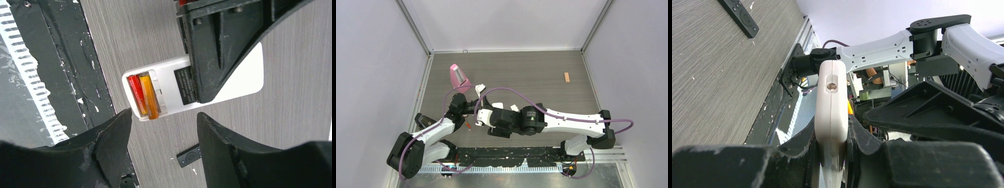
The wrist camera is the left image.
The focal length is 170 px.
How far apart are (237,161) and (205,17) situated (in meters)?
0.098

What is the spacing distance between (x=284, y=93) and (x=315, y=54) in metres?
0.148

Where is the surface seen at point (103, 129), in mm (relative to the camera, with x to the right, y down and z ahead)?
(-35, 20, 95)

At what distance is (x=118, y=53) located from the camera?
1.081ft

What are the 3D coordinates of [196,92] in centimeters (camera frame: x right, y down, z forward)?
(2.7, -0.2, 15.7)

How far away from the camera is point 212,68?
14.2 centimetres

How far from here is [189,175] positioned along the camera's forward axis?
0.469 metres

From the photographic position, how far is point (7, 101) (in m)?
0.291

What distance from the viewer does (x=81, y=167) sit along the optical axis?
63mm

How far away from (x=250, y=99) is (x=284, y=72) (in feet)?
0.422

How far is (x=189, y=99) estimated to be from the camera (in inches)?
6.55

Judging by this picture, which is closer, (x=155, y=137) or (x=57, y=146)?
(x=57, y=146)

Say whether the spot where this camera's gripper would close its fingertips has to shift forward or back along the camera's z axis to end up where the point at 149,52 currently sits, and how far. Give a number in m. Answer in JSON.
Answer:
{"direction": "forward", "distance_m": 0.198}

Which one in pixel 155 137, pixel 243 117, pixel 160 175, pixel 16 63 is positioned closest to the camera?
pixel 16 63

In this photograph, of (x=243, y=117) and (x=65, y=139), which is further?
(x=243, y=117)

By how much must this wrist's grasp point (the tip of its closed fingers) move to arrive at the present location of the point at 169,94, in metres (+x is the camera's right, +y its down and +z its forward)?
(0.006, -0.017, 0.013)

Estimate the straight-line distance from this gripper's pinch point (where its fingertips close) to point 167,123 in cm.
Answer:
26.0

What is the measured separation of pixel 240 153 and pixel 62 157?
6.0 cm

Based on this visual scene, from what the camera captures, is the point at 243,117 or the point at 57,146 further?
the point at 243,117

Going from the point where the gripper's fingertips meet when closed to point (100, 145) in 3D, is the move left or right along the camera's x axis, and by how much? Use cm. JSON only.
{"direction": "left", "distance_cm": 2.9}

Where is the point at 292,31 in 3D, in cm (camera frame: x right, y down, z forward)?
(33.5, -16.8, 44.7)

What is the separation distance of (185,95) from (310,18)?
51.6cm

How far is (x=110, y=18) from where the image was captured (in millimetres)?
309

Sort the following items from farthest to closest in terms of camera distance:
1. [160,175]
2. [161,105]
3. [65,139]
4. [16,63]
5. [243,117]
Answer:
[243,117]
[160,175]
[65,139]
[16,63]
[161,105]

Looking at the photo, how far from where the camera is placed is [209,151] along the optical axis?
105mm

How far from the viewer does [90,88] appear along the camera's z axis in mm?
329

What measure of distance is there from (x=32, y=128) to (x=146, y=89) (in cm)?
28.9
